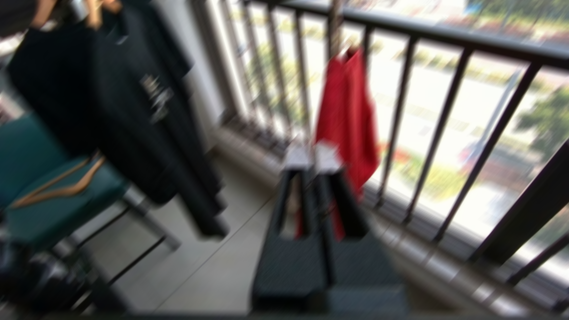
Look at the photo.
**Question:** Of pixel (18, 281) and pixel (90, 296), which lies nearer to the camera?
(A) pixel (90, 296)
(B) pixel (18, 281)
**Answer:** B

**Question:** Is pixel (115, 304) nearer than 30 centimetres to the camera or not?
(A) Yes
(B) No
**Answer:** B

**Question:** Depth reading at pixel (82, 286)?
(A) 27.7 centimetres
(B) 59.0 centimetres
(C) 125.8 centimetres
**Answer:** B

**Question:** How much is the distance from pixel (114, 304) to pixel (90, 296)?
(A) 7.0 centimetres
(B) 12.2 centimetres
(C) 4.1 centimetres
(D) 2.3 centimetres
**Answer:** A

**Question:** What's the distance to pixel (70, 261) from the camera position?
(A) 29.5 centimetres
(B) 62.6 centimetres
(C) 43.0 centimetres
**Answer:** B

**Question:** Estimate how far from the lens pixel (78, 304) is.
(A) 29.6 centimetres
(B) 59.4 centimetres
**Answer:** B

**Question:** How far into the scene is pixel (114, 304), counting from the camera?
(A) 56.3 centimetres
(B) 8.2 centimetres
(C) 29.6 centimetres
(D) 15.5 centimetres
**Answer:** A

